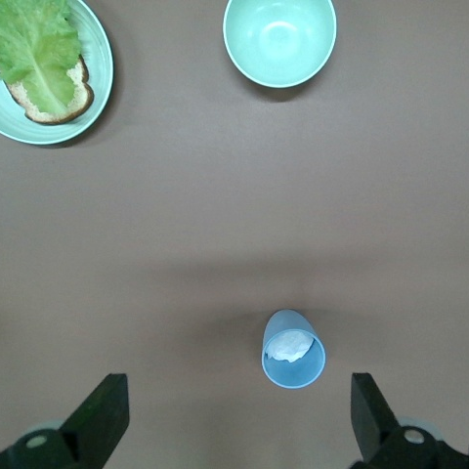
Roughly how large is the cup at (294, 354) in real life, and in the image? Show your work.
Real size ≈ 10.4 cm
Opposite edges: (294, 311), (294, 388)
Size in the image = 388 - 311 = 77 px
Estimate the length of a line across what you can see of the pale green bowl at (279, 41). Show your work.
Real size ≈ 13.5 cm
Opposite edges: (225, 43), (333, 43)
Size in the image = 333 - 225 = 108 px
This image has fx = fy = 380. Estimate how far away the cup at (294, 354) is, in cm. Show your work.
Distance from the camera = focal length · real size / size in the image = 380 · 10.4 / 77 = 51.3 cm
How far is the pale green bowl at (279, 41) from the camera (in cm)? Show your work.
Distance from the camera = focal length · real size / size in the image = 380 · 13.5 / 108 = 47.5 cm
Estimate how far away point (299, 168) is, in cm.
53.2
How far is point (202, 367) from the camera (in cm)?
57.9
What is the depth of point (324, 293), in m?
0.563
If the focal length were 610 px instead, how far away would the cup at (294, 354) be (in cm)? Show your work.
Distance from the camera = focal length · real size / size in the image = 610 · 10.4 / 77 = 82.4 cm
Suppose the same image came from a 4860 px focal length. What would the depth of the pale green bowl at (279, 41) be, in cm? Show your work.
Distance from the camera = focal length · real size / size in the image = 4860 · 13.5 / 108 = 607.5 cm
